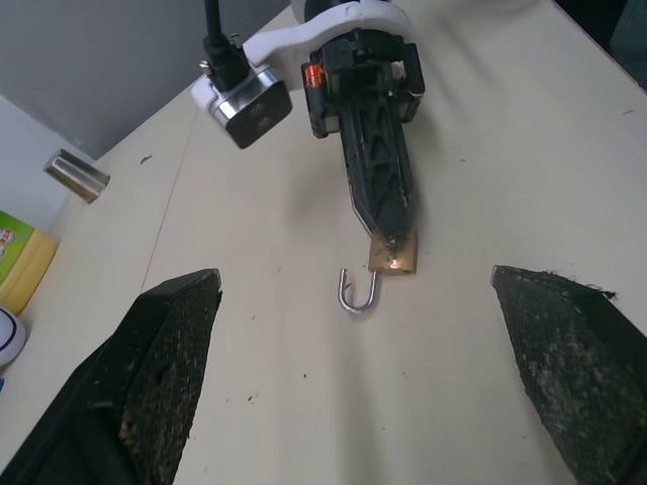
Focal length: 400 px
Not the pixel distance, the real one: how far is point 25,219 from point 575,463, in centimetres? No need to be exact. 78 cm.
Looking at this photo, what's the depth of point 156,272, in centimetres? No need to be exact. 35 cm.
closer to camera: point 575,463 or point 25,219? Point 575,463.
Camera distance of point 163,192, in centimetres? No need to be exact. 45 cm.
